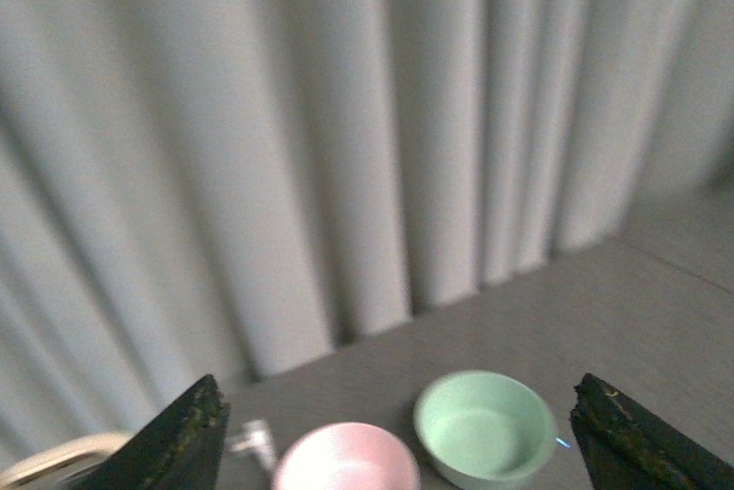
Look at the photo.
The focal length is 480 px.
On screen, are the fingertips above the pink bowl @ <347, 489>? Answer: yes
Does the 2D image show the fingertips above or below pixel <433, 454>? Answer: above
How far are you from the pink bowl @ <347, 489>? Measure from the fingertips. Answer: 38.1 centimeters
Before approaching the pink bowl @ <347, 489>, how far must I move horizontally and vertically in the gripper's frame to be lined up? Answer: left: 0.8 centimeters, then down: 31.8 centimeters
